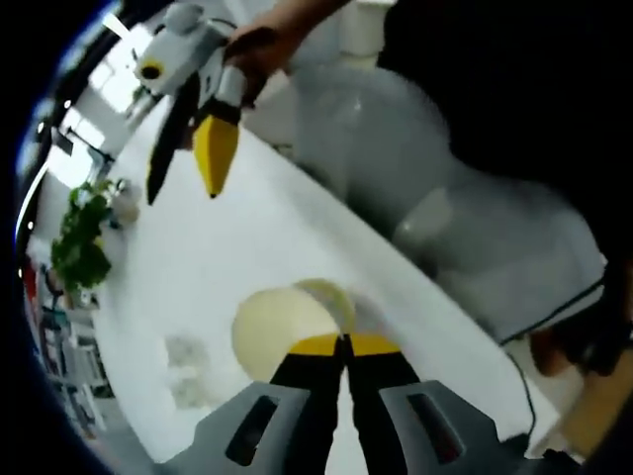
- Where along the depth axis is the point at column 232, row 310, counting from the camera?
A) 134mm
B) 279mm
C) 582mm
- B
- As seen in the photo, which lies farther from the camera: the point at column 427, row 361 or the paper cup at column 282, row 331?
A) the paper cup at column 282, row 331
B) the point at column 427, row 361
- B
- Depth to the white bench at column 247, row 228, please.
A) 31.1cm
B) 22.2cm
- A
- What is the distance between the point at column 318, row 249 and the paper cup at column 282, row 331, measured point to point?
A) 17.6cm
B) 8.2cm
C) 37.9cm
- A
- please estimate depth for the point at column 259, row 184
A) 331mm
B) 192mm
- A
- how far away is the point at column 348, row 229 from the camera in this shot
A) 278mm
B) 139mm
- A
